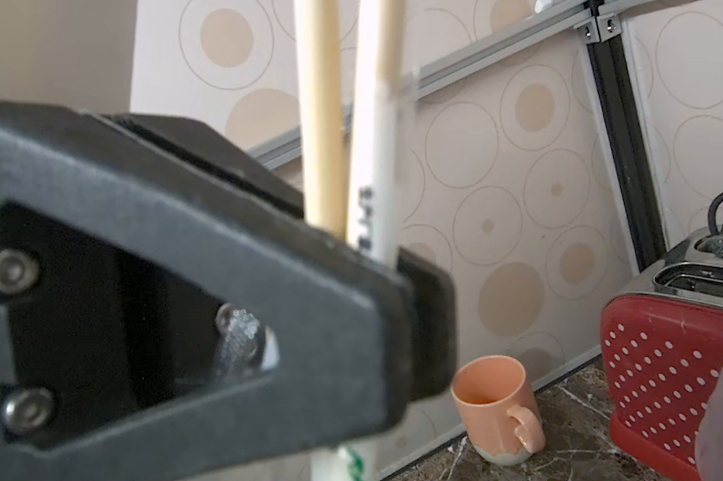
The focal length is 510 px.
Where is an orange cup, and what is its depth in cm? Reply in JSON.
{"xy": [495, 406], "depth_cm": 56.9}
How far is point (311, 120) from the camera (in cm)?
6.3
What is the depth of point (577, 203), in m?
0.727
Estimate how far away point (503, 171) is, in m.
0.690
